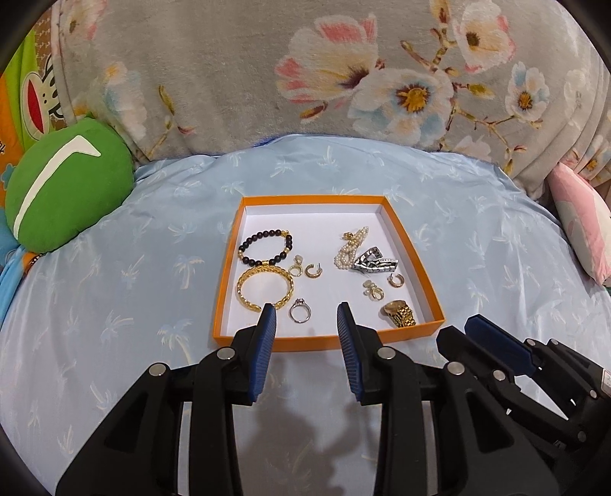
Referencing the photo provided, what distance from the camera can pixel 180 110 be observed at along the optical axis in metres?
0.356

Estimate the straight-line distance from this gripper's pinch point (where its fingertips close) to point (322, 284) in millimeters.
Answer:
124

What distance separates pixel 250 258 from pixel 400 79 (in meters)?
0.406

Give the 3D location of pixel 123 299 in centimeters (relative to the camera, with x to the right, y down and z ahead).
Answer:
(-22.2, 6.4, 21.8)

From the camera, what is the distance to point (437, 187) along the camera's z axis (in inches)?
14.84

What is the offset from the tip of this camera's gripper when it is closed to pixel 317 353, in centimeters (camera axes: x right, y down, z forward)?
(1.1, 6.0, 6.4)

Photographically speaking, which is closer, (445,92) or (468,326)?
(468,326)

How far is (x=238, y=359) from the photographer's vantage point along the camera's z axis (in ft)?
0.247

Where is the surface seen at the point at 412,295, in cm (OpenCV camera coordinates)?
(12.1, 5.4, 24.1)

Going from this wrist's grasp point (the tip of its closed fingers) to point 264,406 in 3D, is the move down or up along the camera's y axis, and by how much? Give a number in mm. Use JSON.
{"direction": "down", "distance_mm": 94}

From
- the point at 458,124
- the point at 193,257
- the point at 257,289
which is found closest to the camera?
the point at 257,289

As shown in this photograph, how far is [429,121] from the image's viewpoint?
0.392 metres

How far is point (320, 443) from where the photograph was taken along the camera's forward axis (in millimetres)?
135

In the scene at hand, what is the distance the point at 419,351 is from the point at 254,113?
463 mm

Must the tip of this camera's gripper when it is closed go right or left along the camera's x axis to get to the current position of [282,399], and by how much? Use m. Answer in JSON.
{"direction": "left", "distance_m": 0.019}

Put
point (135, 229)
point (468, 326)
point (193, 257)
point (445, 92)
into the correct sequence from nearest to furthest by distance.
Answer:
point (468, 326) < point (193, 257) < point (135, 229) < point (445, 92)

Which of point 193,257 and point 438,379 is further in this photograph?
point 193,257

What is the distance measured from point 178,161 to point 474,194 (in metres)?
0.605

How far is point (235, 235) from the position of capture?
10.82 inches

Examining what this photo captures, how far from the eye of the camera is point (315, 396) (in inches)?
6.53

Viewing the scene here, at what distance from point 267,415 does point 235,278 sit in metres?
0.150

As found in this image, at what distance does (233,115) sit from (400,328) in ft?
1.466

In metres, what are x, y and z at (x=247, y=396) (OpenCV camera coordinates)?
(-0.019, 0.049, 0.064)

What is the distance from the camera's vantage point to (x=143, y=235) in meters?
0.300

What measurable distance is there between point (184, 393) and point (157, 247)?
11.19 inches

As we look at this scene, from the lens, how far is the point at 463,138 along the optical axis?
0.412m

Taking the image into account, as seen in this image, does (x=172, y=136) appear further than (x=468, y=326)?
Yes
